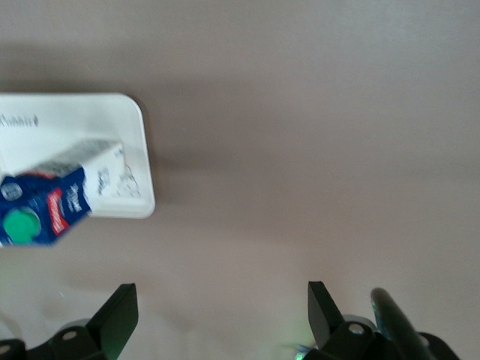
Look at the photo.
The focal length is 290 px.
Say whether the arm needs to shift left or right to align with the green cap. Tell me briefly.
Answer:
Should be left.
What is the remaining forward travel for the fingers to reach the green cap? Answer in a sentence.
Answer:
That'd be 15.5 centimetres.
